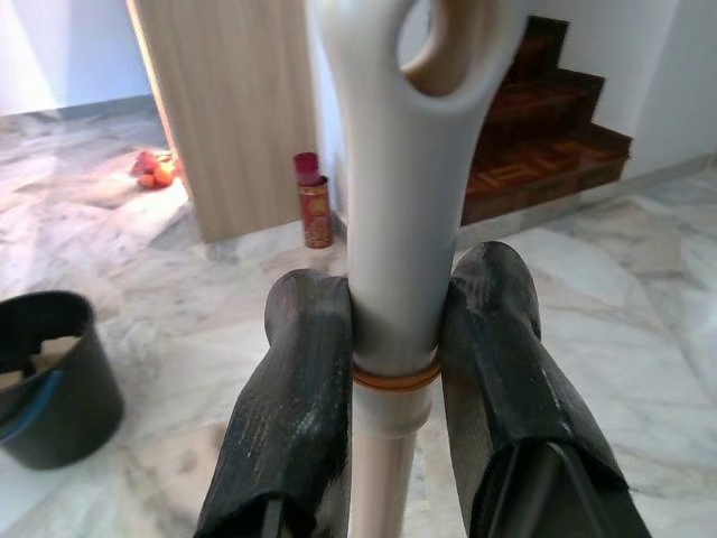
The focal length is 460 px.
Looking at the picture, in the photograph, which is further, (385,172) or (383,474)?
(383,474)

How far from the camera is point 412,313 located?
8.7cm

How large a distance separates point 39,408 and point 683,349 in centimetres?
142.6

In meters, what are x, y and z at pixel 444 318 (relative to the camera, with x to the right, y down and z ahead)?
(0.016, 0.010, 0.091)

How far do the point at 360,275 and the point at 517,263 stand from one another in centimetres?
4.0

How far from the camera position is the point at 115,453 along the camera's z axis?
959mm

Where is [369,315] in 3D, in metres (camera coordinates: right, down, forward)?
(0.001, 0.009, 0.088)

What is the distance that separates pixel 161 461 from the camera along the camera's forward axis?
3.088 ft

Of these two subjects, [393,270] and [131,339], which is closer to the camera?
[393,270]

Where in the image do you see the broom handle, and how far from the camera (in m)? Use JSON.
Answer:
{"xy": [392, 225], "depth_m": 0.076}

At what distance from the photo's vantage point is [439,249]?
0.082 meters

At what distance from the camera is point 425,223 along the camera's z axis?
0.077 meters

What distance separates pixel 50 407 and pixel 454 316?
1.004 metres

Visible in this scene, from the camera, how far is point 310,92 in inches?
58.29

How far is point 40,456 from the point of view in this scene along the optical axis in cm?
90.5

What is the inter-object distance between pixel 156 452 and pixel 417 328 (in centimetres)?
104.6

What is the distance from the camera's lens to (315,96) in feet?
4.845
